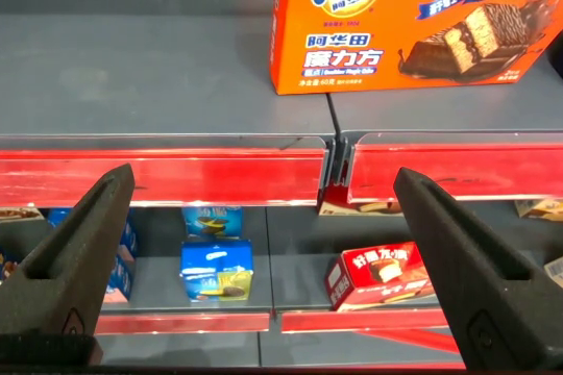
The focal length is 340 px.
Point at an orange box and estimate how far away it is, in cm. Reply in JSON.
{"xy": [353, 45], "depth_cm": 21.2}
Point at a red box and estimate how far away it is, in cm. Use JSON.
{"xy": [376, 276], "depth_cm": 48.7}
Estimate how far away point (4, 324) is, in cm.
6.5
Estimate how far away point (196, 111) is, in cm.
22.8
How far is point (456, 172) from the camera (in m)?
0.23
